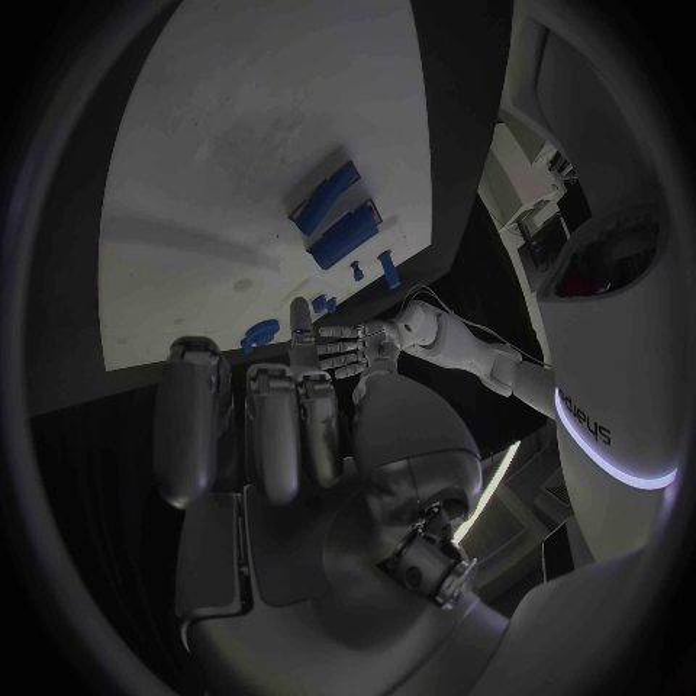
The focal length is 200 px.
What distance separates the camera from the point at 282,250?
0.179 metres

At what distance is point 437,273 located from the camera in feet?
1.927

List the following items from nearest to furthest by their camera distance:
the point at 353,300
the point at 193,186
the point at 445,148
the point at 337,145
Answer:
the point at 193,186 → the point at 337,145 → the point at 445,148 → the point at 353,300

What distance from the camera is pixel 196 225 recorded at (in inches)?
4.00

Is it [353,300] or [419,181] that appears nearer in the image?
[419,181]

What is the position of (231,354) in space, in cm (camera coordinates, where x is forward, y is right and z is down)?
(37.3, -23.7, 1.2)

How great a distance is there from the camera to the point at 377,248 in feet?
0.821

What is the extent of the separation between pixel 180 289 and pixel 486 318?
1.490 metres

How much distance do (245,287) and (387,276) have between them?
188 millimetres

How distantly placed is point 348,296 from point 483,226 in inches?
50.98

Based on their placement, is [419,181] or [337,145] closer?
[337,145]

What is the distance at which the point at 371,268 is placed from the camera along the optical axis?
31.2 centimetres

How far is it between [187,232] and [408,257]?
0.345m

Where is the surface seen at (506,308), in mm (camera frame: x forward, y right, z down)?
(1028, 1098, -212)

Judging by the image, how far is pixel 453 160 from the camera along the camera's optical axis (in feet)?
0.493

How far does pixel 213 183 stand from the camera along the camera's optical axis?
86mm

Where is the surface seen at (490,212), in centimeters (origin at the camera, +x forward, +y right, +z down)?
(103.0, 105.6, -77.6)

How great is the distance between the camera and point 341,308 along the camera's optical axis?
1.489 ft

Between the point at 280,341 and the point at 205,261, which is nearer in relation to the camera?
the point at 205,261

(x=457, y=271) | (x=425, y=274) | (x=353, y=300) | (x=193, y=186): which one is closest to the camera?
(x=193, y=186)

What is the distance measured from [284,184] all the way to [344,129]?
0.168ft

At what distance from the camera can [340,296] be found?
0.373 meters

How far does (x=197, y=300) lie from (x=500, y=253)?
1554mm
